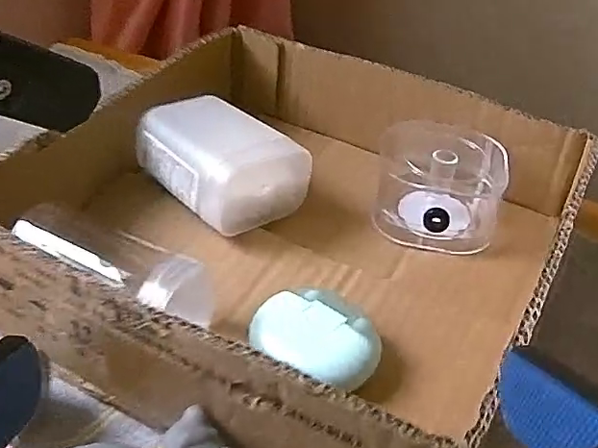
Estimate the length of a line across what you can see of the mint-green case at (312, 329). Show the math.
True size ≈ 6.0 cm
Endpoints: (261, 304), (378, 363)
Apparent size = √((378 − 261)² + (363 − 304)²) = 131 px
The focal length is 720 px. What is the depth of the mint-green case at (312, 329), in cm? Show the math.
Distance = focal length × true size ÷ apparent size = 720 × 6.0 ÷ 131 = 33.0 cm
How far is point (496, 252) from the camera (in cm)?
39.8
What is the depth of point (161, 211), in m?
0.404
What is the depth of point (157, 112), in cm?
41.1
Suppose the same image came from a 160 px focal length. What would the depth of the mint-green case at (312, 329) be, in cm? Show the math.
Distance = focal length × true size ÷ apparent size = 160 × 6.0 ÷ 131 = 7.3 cm
